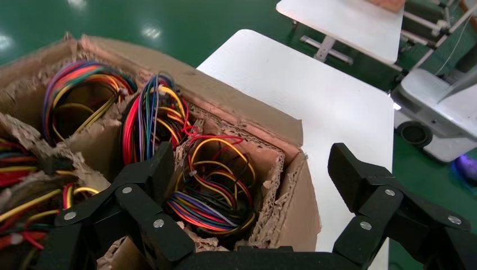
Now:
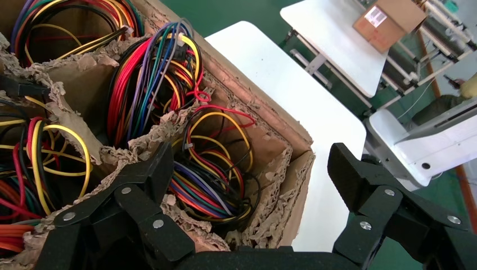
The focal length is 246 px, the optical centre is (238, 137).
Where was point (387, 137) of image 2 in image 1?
[428, 98]
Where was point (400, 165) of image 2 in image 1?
[451, 124]
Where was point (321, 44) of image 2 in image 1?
[326, 26]
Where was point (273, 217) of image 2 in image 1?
[270, 222]
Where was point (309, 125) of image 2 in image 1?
[329, 112]
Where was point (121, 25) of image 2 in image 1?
[117, 88]
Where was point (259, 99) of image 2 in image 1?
[243, 118]
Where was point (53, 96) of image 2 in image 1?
[76, 165]
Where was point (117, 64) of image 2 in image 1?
[119, 123]
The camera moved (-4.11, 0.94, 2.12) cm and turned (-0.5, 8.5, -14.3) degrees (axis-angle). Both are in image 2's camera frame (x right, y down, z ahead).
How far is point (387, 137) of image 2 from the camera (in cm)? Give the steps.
In image 1: (428, 98)
Lens distortion: small
With the camera's turn undone = (428, 98) rotated by (0.5, -8.5, 14.3) degrees = (379, 139)
Parallax in x = 379 - 387 = -8 px, too small to triangulate
Depth ≈ 164.0 cm
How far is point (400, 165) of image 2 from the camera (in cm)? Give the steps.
In image 1: (451, 124)
Lens distortion: small
With the camera's turn undone = (451, 124) rotated by (0.5, -8.5, 14.3) degrees = (392, 167)
Parallax in x = 392 - 400 = -8 px, too small to triangulate
Depth ≈ 159.1 cm
